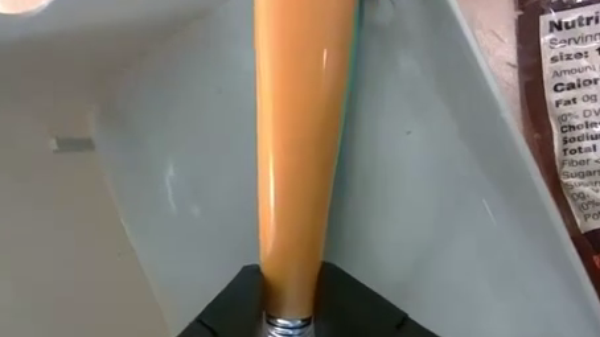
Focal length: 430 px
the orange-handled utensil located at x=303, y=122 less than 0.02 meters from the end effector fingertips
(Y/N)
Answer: N
